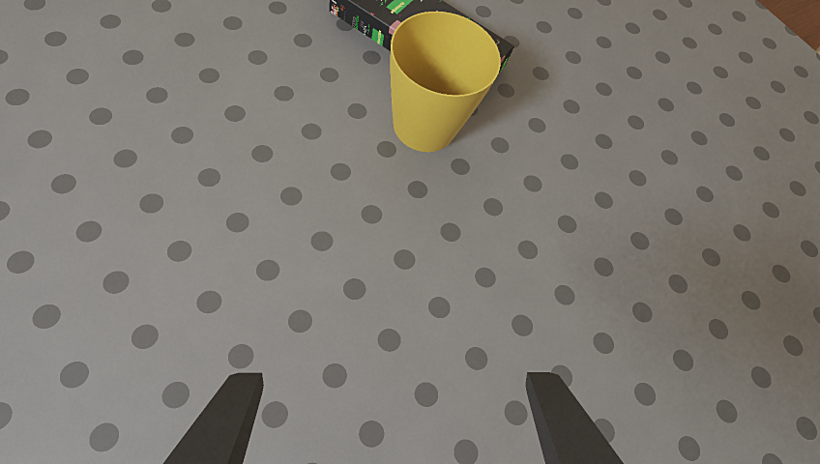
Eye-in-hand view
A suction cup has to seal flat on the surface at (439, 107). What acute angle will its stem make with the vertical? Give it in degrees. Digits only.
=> 83
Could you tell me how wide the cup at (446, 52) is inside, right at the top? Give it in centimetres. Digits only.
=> 8.4
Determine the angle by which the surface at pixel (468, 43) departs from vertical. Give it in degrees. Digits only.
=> 8
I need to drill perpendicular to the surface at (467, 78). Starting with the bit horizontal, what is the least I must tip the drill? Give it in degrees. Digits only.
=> 9
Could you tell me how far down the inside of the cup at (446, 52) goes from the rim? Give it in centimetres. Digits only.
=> 9.1
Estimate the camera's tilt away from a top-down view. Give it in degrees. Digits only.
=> 28
